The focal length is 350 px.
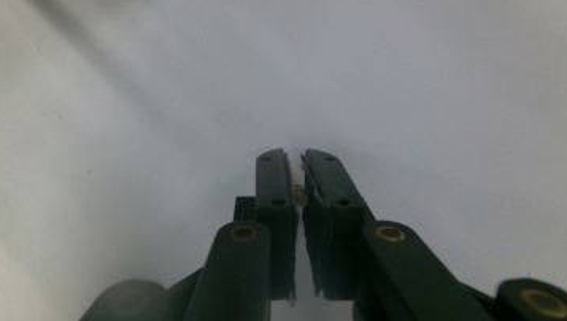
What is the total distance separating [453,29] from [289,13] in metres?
0.052

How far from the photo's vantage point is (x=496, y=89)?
11.1 centimetres

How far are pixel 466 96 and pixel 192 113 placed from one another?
0.088 m

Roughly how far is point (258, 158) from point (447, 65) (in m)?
0.066

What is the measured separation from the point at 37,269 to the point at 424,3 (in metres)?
0.160

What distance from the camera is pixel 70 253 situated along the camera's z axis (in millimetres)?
117

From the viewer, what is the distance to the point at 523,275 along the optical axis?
0.111m

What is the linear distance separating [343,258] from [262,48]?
72 millimetres

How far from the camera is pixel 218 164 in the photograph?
115mm

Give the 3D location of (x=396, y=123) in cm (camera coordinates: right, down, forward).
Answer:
(3.6, -1.2, 11.2)

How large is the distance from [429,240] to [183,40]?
104 mm

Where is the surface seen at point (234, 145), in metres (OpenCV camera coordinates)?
(-0.017, -0.005, 0.115)

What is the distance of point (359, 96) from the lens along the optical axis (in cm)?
11.3

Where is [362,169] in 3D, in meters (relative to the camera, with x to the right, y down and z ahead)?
(0.025, 0.003, 0.113)

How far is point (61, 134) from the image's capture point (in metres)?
0.117

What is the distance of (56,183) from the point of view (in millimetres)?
117

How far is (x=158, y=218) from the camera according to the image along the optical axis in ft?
0.380

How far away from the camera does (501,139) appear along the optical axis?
11.1 cm
